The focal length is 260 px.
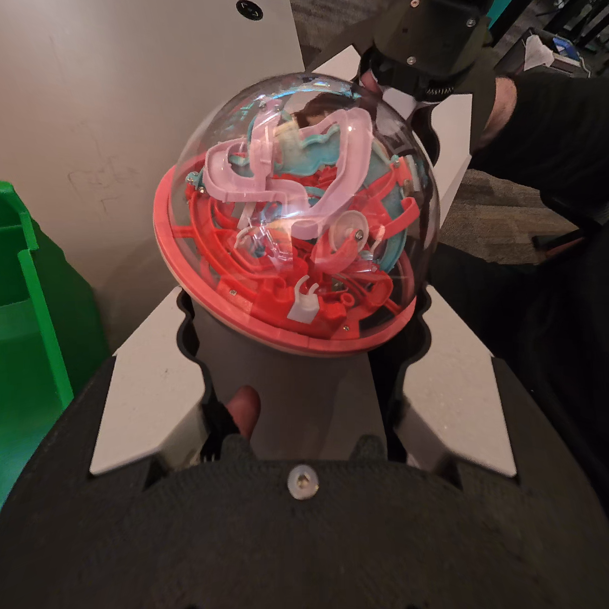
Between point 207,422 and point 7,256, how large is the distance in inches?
6.85

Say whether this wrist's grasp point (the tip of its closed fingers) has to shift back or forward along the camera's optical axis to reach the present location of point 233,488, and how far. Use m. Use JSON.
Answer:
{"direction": "back", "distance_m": 0.103}

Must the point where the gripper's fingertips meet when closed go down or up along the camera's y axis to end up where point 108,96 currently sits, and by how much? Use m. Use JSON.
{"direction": "up", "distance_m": 0.189}

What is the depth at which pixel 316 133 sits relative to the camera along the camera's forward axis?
10.1 cm

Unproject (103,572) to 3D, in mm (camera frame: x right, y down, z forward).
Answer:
(-31, 41, 39)

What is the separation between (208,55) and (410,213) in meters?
0.36

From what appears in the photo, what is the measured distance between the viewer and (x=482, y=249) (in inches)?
55.76

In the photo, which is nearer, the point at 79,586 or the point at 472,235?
the point at 79,586

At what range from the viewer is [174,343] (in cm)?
8.7

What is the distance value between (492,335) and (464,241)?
1.30 metres

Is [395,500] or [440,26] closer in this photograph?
[395,500]

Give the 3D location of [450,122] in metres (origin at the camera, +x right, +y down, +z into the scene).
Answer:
(0.095, -0.118, 0.167)

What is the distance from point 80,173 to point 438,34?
0.30m

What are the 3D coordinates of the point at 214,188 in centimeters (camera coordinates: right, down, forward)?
(-3.8, -4.9, 10.8)

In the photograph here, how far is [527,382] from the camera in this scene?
0.27m

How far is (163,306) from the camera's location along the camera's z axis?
0.11 m

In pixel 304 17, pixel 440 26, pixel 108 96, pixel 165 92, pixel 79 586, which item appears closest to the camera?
pixel 79 586

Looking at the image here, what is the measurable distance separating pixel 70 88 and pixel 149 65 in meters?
0.08

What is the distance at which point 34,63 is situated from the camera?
237 millimetres

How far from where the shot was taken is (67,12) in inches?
10.29

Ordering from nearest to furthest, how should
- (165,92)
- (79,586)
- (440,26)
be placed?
(79,586) < (440,26) < (165,92)

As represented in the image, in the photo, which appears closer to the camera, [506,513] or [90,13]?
[506,513]

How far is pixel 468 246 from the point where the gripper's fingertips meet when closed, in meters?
1.55

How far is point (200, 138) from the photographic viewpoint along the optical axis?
111 millimetres

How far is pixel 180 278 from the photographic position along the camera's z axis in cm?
10.2

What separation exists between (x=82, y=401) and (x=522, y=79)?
37.7cm

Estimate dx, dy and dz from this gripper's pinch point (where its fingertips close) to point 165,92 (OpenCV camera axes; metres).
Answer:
(-0.148, -0.211, 0.120)
